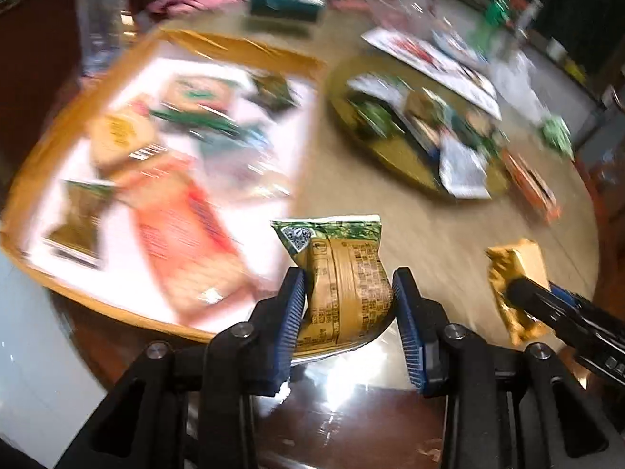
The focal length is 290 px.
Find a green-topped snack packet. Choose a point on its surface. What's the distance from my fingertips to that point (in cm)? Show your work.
Where the fingertips would meet: pixel (346, 280), depth ≈ 13.1 cm
Green-topped snack packet: pixel (345, 284), depth ≈ 10.9 cm
Forward = object depth - fingertip depth = 10.9 - 13.1 = -2.2 cm
Right of the fingertips ≈ -0.1 cm
Down from the fingertips ≈ -0.4 cm
Total distance = sqrt(forward^2 + right^2 + down^2) = sqrt((-2.2)^2 + (-0.1)^2 + (-0.4)^2) = 2.2 cm
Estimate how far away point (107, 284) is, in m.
0.137
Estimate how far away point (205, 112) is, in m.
0.234
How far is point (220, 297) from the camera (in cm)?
15.7
